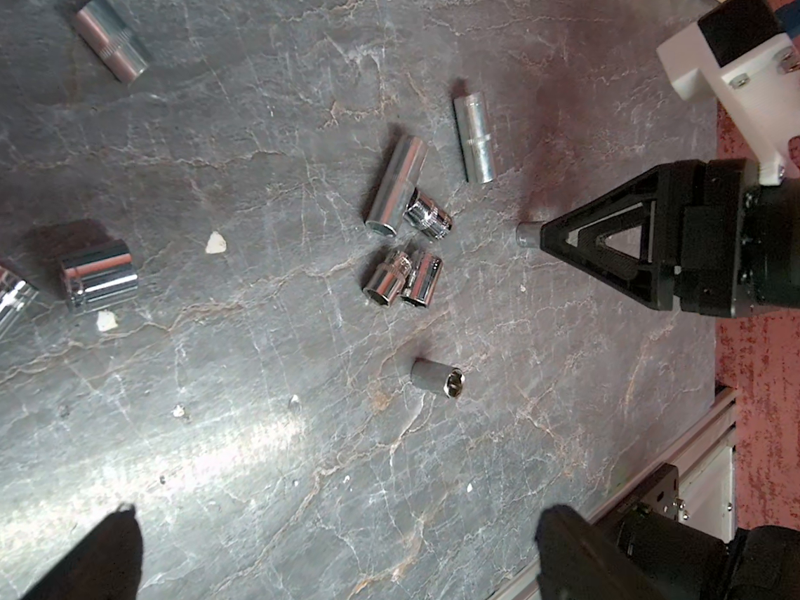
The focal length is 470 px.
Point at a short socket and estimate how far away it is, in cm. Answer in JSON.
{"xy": [388, 282], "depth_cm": 23.2}
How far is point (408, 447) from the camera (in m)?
0.264
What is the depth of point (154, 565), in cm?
18.3
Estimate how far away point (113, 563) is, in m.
0.084
